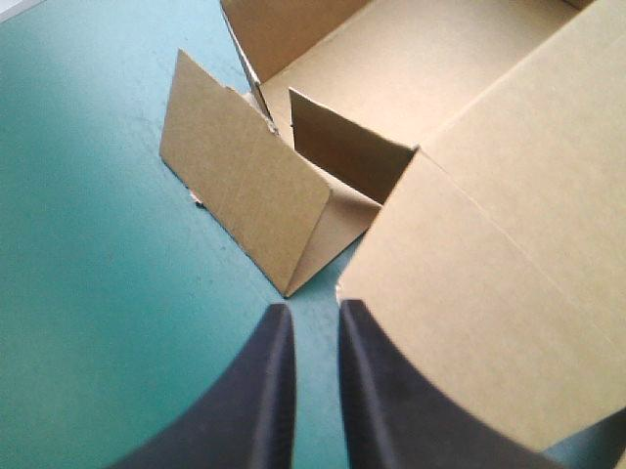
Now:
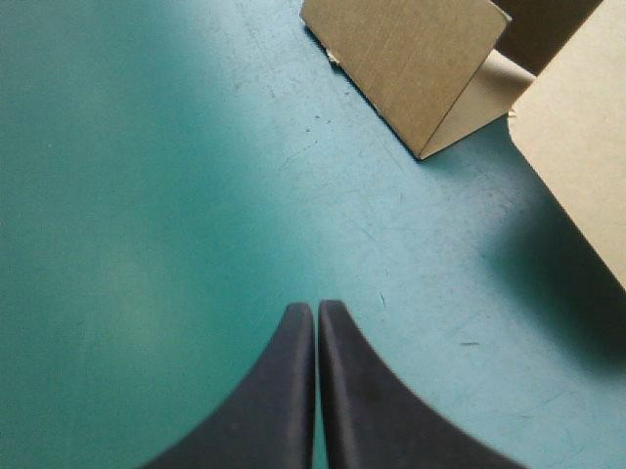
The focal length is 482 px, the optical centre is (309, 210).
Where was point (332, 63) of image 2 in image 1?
[195, 203]
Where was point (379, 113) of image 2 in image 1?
[244, 252]
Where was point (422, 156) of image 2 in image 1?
[287, 294]
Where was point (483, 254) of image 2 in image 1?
hidden
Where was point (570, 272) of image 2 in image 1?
hidden
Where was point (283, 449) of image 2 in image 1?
on the gripper
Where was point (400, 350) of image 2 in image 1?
out of view
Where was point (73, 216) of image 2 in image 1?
out of view
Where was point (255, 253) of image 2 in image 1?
hidden
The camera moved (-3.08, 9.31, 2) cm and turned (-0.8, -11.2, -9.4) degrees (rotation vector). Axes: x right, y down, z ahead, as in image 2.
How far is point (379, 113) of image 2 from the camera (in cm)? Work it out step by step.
In image 1: (244, 252)
Lens distortion: small
With the camera's turn undone = (244, 252) rotated by (0.8, 11.2, 9.4) degrees = (333, 242)
Disparity in y = 242 - 113 = 129 px
Pixels from centre = 242 - 210 = 32 px
Depth = (focal length * move down - pixels from centre * move ahead) / disparity = (482 * 9.31 - 32 * 2) / 129 = (4487.42 - 64) / 129 = 4423.42 / 129 = 34.3 cm
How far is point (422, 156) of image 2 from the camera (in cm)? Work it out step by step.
In image 1: (287, 294)
Lens distortion: small
With the camera's turn undone = (287, 294) rotated by (0.8, 11.2, 9.4) degrees = (368, 291)
Disparity in y = 291 - 156 = 135 px
Pixels from centre = 291 - 210 = 81 px
Depth = (focal length * move down - pixels from centre * move ahead) / disparity = (482 * 9.31 - 81 * 2) / 135 = (4487.42 - 162) / 135 = 4325.42 / 135 = 32.0 cm
